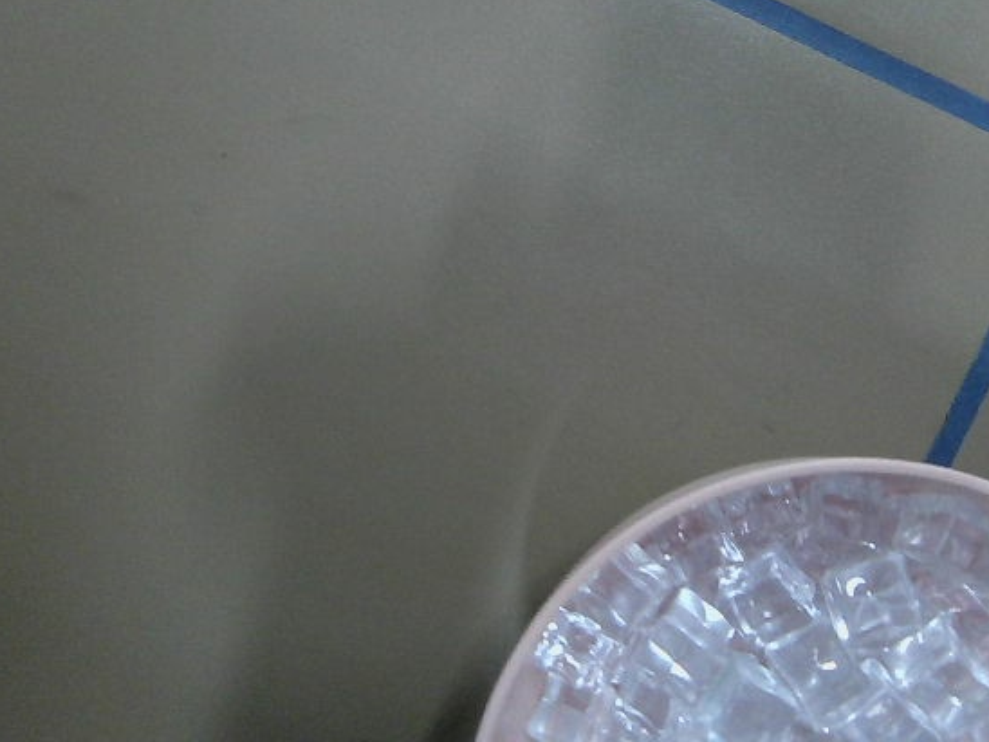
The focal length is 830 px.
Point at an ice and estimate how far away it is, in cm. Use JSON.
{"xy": [766, 598], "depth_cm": 26.3}
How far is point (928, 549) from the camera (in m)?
0.25
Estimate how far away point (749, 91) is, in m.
0.31
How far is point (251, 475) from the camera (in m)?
0.31
